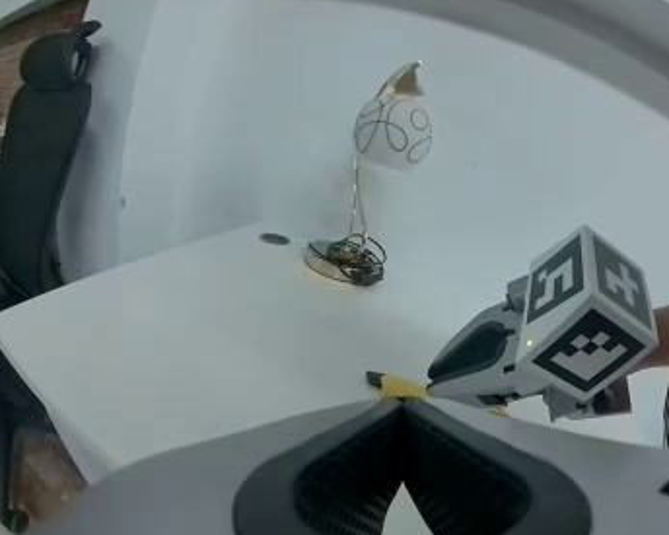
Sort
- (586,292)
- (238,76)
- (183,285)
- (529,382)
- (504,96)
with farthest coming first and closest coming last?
(238,76), (504,96), (183,285), (529,382), (586,292)

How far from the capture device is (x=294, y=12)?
1.933 feet

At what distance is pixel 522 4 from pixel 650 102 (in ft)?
1.192

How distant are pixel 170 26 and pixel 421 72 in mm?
612

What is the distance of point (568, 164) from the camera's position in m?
0.478

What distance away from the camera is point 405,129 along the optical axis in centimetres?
40.8

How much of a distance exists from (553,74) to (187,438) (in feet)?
2.667

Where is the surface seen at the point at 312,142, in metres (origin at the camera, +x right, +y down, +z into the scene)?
(-0.060, -0.297, 0.679)

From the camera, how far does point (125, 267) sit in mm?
422

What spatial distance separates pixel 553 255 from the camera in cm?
16.9

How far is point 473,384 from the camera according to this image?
0.705ft

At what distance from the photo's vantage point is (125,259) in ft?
2.551

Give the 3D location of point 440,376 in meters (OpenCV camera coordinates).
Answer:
(0.098, 0.106, 0.258)

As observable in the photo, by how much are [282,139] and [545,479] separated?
30.39 inches

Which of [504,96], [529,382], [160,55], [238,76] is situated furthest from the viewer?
[238,76]

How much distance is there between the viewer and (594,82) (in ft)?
1.310

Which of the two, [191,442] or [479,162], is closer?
[191,442]

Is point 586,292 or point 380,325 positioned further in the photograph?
point 380,325

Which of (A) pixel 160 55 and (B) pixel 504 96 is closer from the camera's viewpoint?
(B) pixel 504 96

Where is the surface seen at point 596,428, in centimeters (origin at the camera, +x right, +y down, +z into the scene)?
(36.6, 24.6, 29.0)

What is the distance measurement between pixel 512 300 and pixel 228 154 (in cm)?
79.2

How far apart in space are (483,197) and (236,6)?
0.820m

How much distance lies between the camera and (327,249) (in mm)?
620
